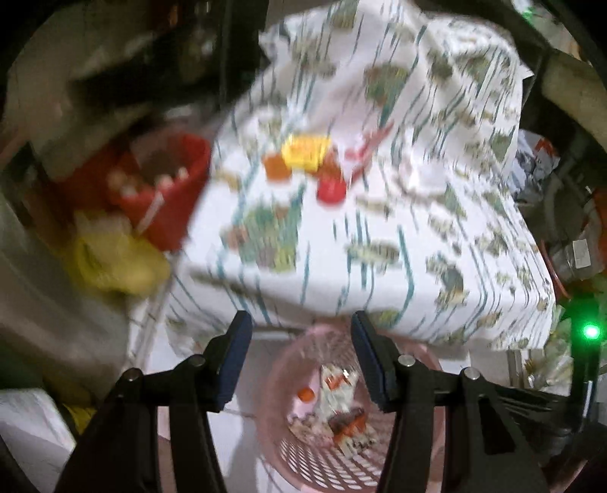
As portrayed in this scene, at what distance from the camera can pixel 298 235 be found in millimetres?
197

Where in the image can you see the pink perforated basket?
(323, 470)

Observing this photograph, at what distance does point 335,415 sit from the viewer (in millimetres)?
353

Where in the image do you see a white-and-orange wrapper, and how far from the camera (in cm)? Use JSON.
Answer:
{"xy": [336, 383], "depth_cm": 39.6}

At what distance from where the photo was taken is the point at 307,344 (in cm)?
27.3

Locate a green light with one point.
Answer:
(591,332)

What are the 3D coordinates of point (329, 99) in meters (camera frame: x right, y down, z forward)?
(0.036, -0.206, 0.255)

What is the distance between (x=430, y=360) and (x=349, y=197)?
0.781ft

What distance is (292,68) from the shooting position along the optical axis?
0.236m

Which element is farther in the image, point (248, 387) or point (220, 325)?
point (248, 387)

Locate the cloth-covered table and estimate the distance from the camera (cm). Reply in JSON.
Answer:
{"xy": [379, 228], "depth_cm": 21.7}

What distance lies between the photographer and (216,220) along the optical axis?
192 mm

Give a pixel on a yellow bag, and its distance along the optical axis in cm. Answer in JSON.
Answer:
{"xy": [114, 262], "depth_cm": 28.4}

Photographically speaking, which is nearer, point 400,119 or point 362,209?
point 362,209

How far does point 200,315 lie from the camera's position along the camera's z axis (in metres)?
0.224

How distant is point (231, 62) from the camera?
398mm

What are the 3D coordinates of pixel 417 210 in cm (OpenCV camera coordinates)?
(13.8, -5.3, 24.8)

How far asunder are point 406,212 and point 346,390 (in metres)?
0.344

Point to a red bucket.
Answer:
(159,190)

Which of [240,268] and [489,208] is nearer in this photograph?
[240,268]

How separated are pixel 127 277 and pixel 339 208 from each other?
0.355 meters

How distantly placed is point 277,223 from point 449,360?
57.4 centimetres

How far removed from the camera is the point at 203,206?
0.195m
